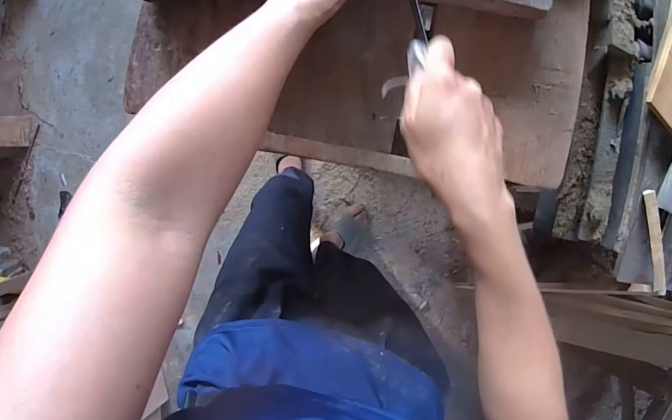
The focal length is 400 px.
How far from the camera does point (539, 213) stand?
56.6 centimetres

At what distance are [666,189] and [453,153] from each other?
1.380 feet

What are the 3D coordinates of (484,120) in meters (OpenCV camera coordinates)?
(0.105, -0.065, 0.263)

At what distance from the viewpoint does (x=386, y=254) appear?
1241 millimetres

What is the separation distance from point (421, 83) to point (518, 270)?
0.496ft

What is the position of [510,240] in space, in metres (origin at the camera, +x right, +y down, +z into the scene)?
(0.121, 0.020, 0.255)

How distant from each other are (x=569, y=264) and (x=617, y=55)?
100.9 centimetres

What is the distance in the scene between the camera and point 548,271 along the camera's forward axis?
1297 mm

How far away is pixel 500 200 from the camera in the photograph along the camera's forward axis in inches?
10.00

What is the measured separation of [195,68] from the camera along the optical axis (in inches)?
7.99

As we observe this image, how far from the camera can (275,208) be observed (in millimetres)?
701

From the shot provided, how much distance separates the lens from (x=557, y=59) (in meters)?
0.348

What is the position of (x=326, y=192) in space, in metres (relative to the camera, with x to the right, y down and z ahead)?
(-0.029, -0.053, 1.209)

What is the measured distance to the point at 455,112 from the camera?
10.07 inches

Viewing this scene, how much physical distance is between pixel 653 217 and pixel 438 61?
407mm

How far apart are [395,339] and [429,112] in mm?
268

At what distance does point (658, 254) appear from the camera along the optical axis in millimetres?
415

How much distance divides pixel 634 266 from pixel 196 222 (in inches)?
22.54
